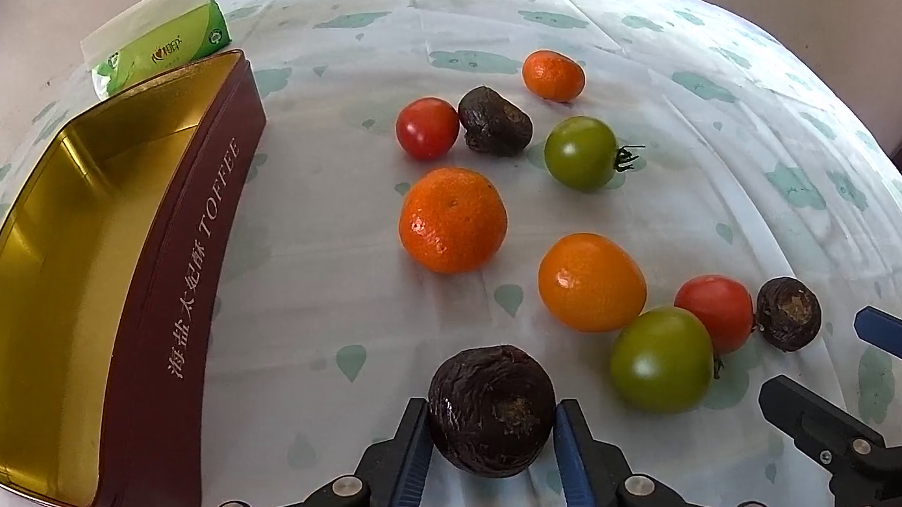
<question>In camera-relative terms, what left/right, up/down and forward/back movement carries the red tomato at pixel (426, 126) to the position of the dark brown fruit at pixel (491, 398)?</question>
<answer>3.0 centimeters to the right, 10.8 centimeters down, 6.3 centimeters back</answer>
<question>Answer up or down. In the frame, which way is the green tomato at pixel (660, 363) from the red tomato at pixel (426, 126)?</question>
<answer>down</answer>
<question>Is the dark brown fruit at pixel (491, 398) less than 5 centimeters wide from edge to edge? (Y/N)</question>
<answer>Y</answer>
